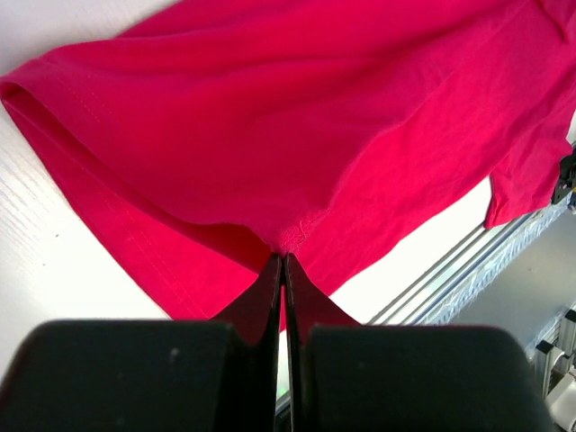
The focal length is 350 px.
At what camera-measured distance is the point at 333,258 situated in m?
0.352

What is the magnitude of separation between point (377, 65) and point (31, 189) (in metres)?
0.268

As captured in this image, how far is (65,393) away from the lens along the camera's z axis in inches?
1.18

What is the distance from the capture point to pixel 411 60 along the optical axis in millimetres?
307

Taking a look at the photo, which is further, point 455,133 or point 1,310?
point 455,133

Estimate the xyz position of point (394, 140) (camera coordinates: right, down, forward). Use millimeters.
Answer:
(102, -74, 339)

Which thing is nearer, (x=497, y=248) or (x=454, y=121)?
(x=454, y=121)

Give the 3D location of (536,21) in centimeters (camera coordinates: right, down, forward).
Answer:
(27.2, -21.6, 38.4)

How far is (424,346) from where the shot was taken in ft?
0.107

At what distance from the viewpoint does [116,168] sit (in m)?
0.213

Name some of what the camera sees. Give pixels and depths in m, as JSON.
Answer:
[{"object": "t-shirt", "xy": [296, 118], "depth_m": 0.266}]

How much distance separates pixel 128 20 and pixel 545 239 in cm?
71.1

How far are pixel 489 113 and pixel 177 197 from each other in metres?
0.361

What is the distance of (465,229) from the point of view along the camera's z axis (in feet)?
1.553

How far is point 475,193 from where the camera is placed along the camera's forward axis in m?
0.453

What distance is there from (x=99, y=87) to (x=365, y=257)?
28.5 centimetres

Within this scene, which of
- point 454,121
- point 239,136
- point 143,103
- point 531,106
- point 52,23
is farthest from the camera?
point 531,106

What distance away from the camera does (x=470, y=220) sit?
1.542ft
